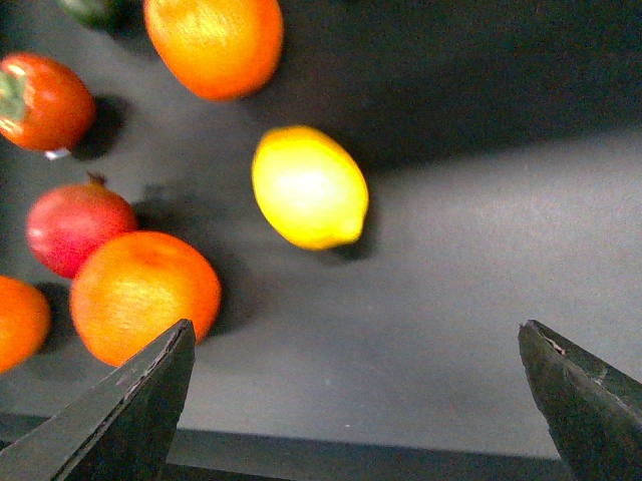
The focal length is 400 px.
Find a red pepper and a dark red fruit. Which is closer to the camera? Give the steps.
Red pepper: pixel (40, 100), depth ~ 34.3 cm
Dark red fruit: pixel (79, 225), depth ~ 29.1 cm
Comparison: 29.1 < 34.3
Closer: dark red fruit
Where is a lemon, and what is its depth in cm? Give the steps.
Pixel: (309, 186)
Endpoints: (255, 195), (364, 179)
Apparent size = sqrt((364 - 255)**2 + (195 - 179)**2) = 110 px
True size ~ 6.6 cm
Depth = focal length * true size / apparent size = 400 * 6.6 / 110 = 24.0 cm
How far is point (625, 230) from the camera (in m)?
0.21
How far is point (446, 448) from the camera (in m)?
0.23
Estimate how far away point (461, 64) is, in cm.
25.7
